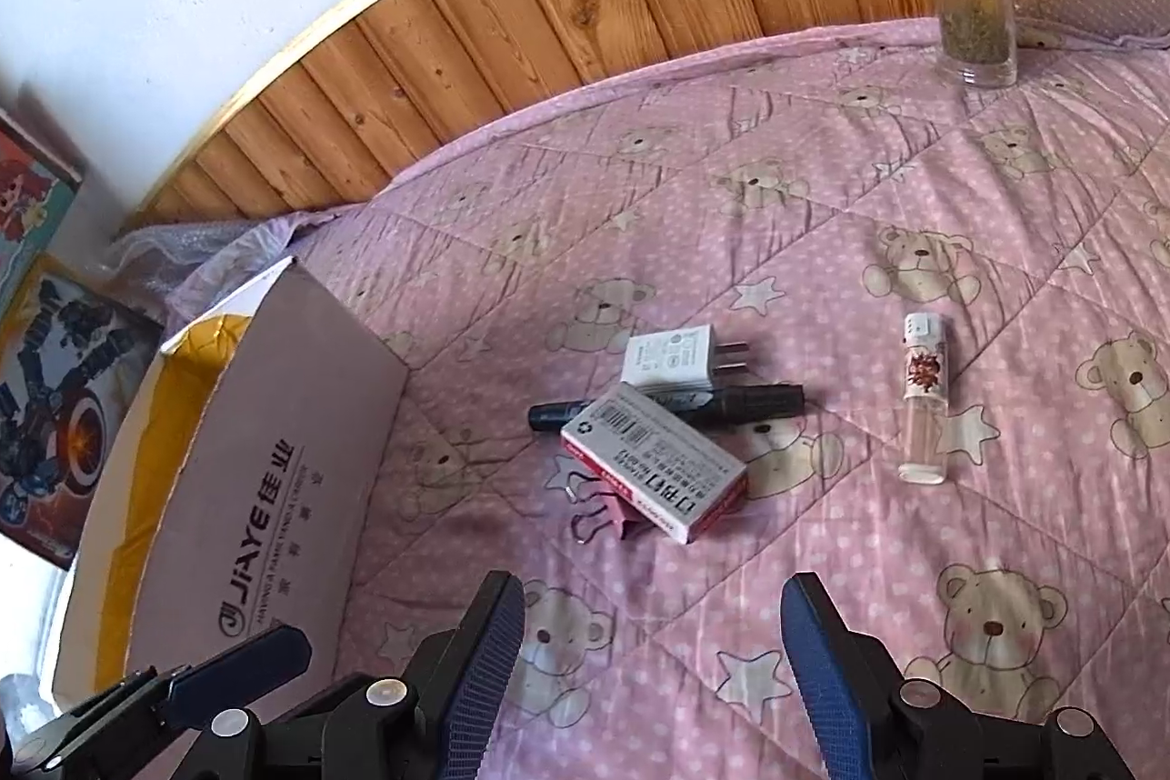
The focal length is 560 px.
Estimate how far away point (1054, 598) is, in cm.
15.6
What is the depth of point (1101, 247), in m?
0.210
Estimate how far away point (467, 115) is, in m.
0.507
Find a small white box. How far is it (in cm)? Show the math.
Location: (645, 454)
Endpoints: (589, 405), (722, 511)
Size in pixels = √((722 − 589)² + (511 − 405)²) = 170 px
Real size ≈ 7.1 cm
Depth = focal length × real size ÷ size in pixels = 560 × 7.1 ÷ 170 = 23.4 cm
